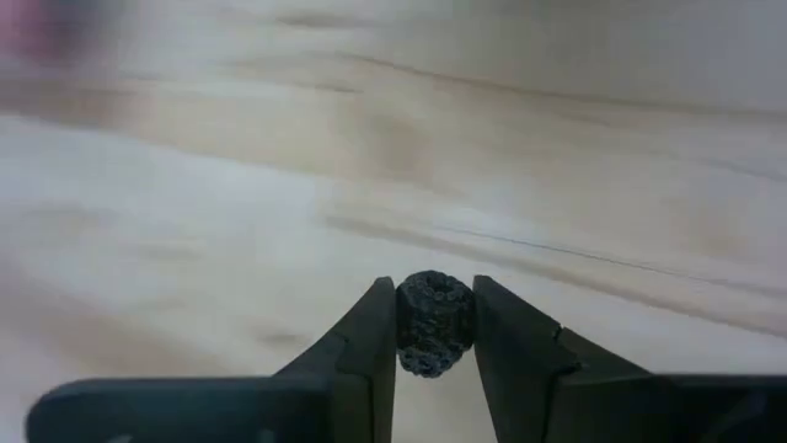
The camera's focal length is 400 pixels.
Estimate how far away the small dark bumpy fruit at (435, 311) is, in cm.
10.2
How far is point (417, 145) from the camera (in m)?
0.17
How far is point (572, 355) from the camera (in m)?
0.06
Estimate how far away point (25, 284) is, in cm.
24.1
